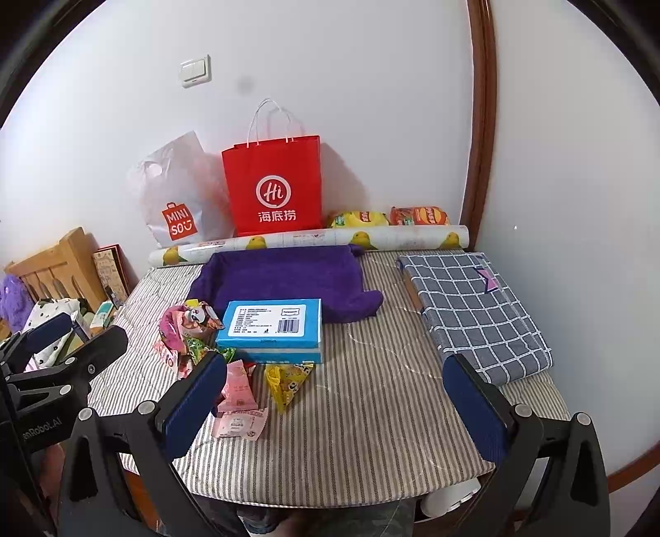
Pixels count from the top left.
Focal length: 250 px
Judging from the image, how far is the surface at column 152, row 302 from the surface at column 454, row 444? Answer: approx. 654 mm
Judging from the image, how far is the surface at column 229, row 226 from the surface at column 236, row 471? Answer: approx. 579 mm
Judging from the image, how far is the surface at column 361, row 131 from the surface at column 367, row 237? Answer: approx. 296 mm
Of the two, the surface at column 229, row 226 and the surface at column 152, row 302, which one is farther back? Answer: the surface at column 229, row 226
